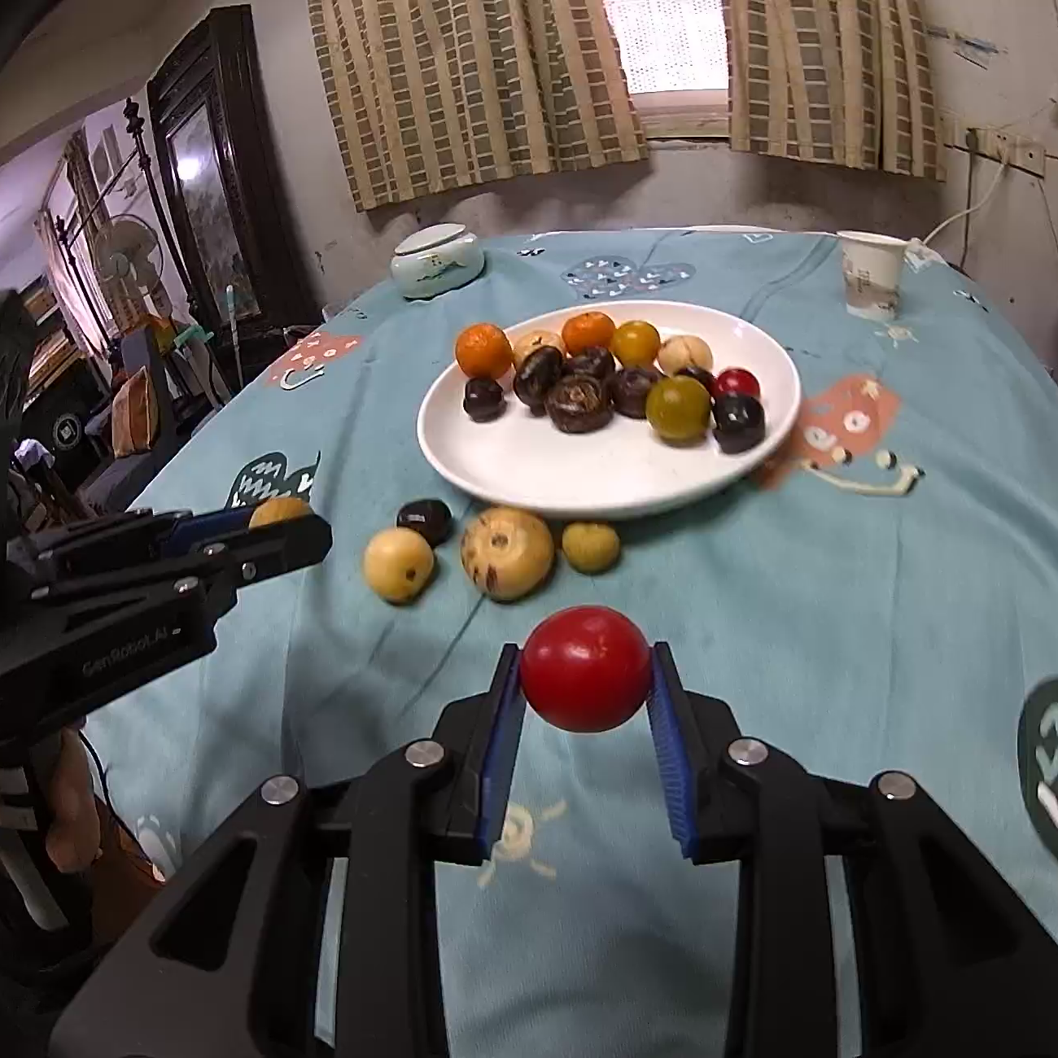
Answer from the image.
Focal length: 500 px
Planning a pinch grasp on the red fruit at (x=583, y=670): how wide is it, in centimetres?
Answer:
2.9 centimetres
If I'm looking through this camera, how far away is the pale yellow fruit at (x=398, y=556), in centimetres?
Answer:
24.5 centimetres
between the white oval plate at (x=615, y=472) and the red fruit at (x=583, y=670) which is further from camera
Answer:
The white oval plate
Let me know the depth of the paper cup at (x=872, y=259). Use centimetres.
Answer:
35.6 centimetres
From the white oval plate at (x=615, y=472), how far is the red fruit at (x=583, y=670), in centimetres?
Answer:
20.3 centimetres
